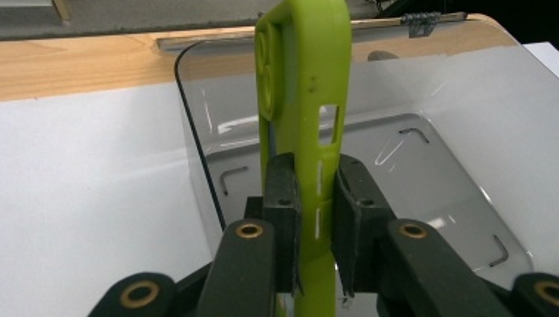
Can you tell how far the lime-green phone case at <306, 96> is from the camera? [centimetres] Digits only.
8.7
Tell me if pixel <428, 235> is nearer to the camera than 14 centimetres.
Yes
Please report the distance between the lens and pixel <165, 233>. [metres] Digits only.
0.204
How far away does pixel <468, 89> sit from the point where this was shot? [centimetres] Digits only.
25.9
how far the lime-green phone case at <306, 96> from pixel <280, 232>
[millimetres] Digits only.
37
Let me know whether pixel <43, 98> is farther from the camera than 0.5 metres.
No
